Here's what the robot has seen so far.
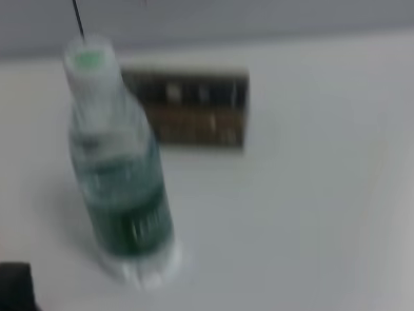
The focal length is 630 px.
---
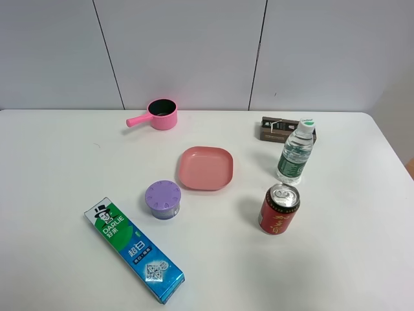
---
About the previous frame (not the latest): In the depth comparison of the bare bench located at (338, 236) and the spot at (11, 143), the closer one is the bare bench located at (338, 236).
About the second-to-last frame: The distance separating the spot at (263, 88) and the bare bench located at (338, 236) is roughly 7.3in.
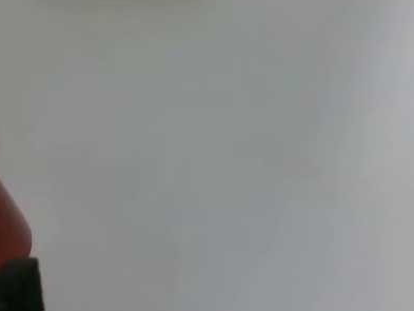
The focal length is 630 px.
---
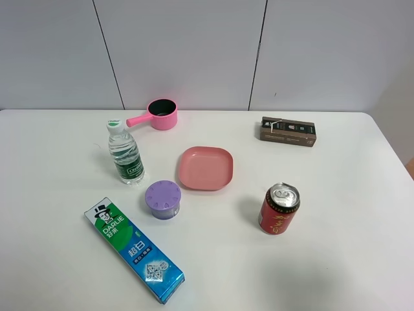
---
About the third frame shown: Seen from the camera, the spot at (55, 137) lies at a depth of 17.9in.
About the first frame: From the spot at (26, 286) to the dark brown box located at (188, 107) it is 18.1in.
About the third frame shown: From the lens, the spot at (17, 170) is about 17.3in away.
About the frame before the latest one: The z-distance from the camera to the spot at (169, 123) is 18.0in.
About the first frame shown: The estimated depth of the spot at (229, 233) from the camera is 19.7in.
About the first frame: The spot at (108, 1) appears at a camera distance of 26.7in.
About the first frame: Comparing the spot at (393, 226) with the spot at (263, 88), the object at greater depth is the spot at (263, 88).
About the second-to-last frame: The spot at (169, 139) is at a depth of 17.6in.
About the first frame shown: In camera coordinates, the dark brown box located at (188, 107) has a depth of 22.2in.
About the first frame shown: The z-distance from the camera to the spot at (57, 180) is 21.7in.
